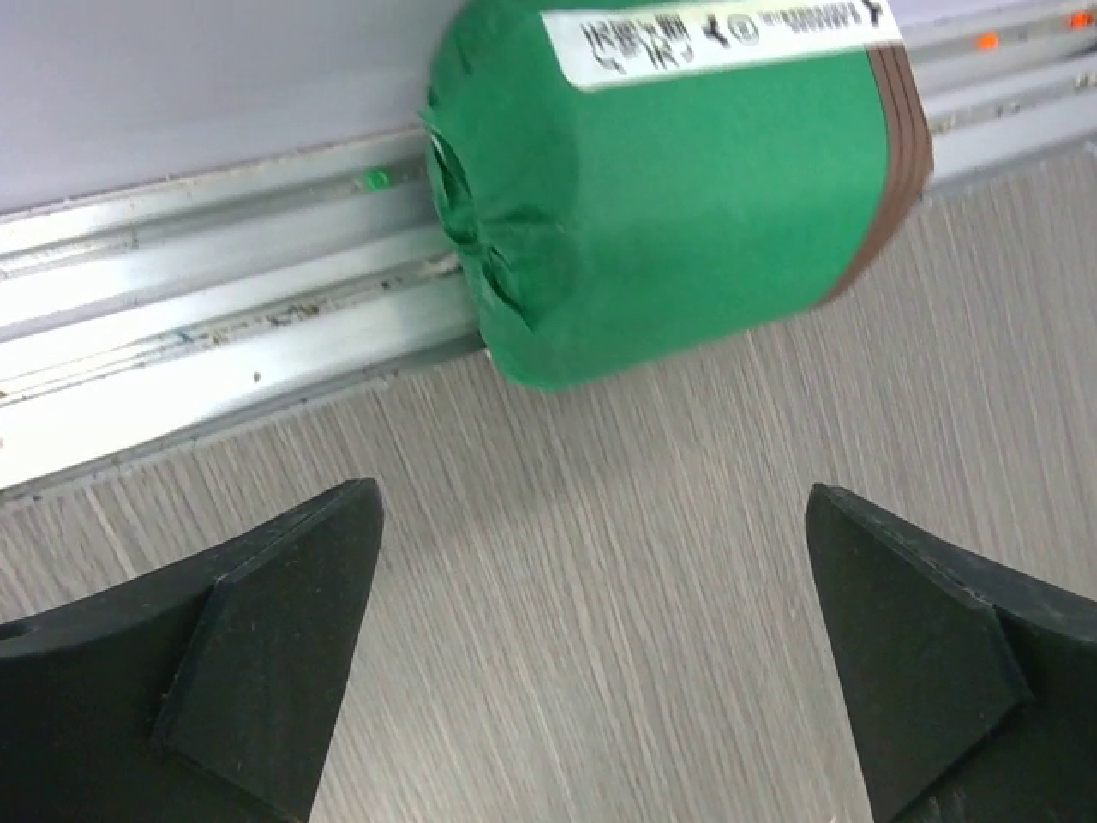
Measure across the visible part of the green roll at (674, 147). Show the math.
Physical span ≈ 14.2 cm
Opposite edges: (440, 218), (910, 77)
Apparent span = sqrt((910 - 440)^2 + (218 - 77)^2) = 491 px
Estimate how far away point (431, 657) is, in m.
0.247
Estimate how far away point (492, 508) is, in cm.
25.5
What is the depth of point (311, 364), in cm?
24.5
